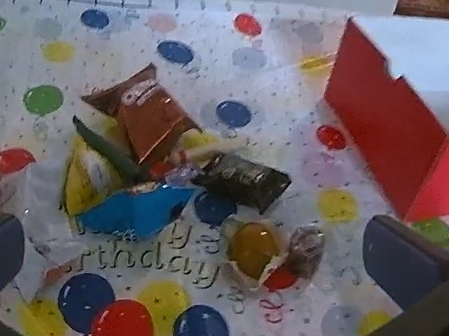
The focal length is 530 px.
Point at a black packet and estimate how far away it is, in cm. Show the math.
Pixel: (242, 178)
Opposite edges: (202, 166), (281, 196)
Span in pixels = √((281 - 202)² + (196 - 166)²) = 85 px
Actual span ≈ 7.2 cm
Distance from the camera = focal length · actual span / span in pixels = 530 · 7.2 / 85 = 44.9 cm
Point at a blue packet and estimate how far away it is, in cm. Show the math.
Pixel: (134, 209)
Opposite edges: (135, 187), (144, 240)
Span in pixels = √((144 - 135)² + (240 - 187)²) = 54 px
Actual span ≈ 3.9 cm
Distance from the camera = focal length · actual span / span in pixels = 530 · 3.9 / 54 = 38.3 cm
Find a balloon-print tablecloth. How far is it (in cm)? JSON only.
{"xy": [67, 46], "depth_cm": 60.7}
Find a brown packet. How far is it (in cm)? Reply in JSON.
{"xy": [146, 110], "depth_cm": 46.9}
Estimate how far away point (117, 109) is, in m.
0.47
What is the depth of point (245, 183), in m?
0.43
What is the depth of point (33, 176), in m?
0.39
